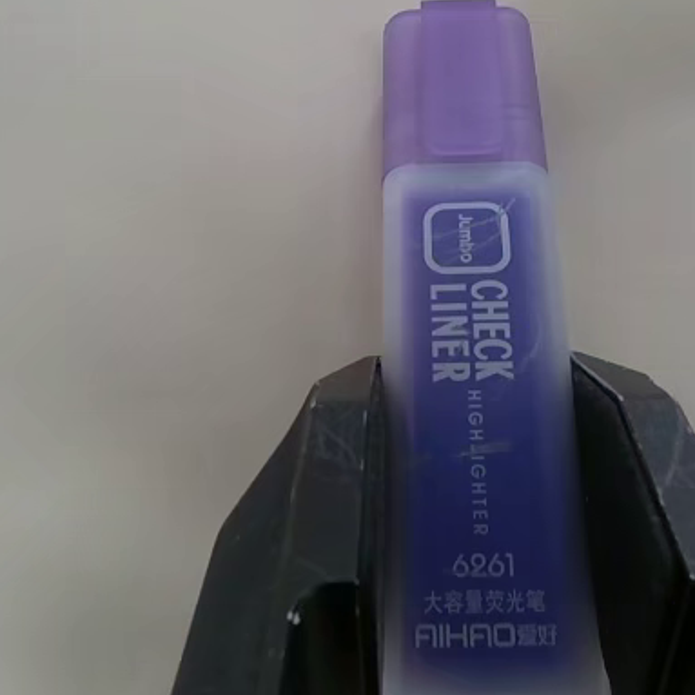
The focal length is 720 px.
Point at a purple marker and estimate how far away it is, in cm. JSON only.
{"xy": [492, 652], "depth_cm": 7.3}
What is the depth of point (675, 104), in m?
0.12
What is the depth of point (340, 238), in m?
0.11
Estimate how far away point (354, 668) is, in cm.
6.2
